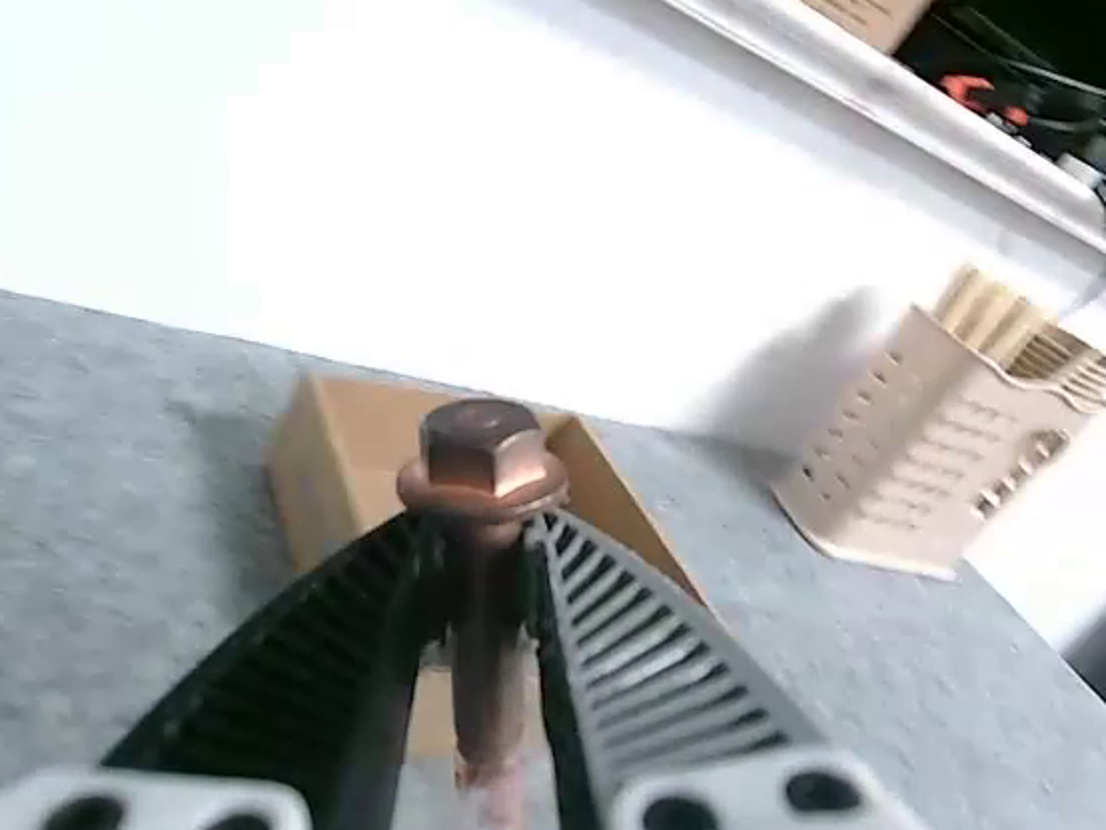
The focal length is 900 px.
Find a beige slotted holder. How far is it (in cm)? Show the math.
Location: (979, 392)
Edges: (852, 559), (1040, 316)
Size in pixels = √((1040 - 852)² + (559 - 316)²) = 307 px
Physical size ≈ 19.2 cm
Distance = focal length · physical size / size in pixels = 900 · 19.2 / 307 = 56.3 cm
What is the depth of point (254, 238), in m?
0.44
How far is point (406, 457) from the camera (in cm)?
42.9
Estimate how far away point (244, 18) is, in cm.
38.7
